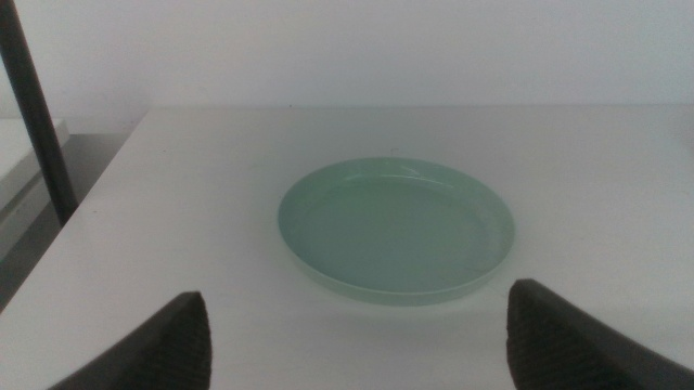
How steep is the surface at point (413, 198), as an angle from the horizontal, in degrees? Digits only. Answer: 1
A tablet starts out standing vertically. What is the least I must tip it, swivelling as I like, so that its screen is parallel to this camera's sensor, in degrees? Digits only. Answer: 31
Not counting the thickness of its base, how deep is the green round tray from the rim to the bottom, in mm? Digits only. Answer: 14
